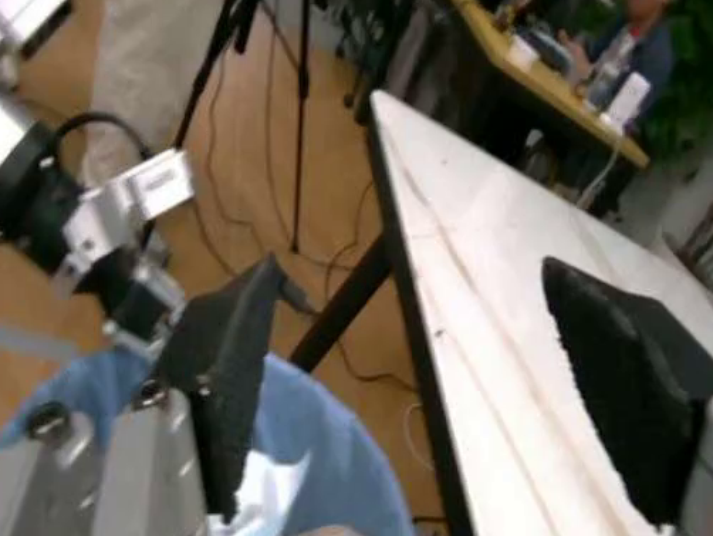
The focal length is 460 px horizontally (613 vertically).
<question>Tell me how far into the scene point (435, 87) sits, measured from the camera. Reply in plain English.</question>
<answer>It's 7.3 ft away.</answer>
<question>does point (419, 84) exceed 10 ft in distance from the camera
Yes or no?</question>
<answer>no</answer>
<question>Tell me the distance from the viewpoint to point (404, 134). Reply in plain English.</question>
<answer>About 2.1 ft from the camera.</answer>
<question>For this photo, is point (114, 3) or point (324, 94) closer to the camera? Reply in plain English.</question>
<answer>Going with point (114, 3).</answer>
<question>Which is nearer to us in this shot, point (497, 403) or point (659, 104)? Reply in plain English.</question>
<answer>Point (497, 403), by the look of it.</answer>
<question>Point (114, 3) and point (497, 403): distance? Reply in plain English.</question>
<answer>It comes to 3.2 ft.</answer>
